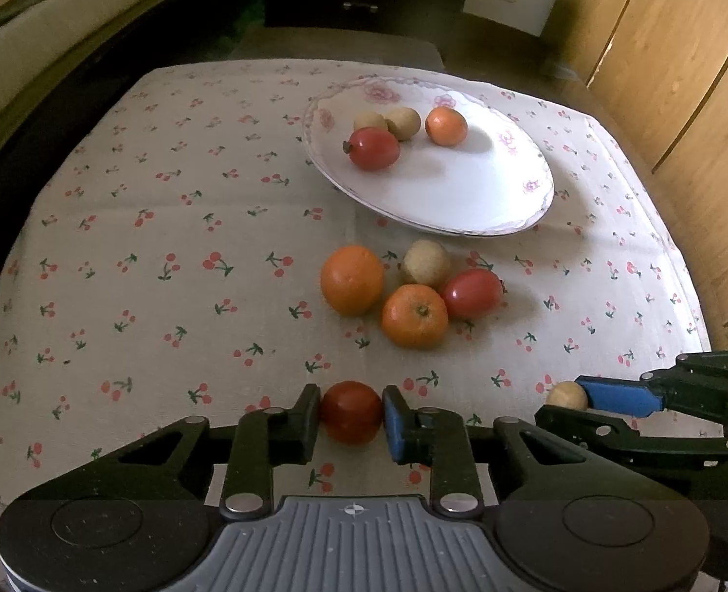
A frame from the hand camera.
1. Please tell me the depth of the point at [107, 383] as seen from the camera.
153 mm
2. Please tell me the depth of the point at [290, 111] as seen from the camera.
289 mm
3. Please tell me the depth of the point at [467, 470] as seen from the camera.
70 mm
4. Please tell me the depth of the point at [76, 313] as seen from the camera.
165 mm
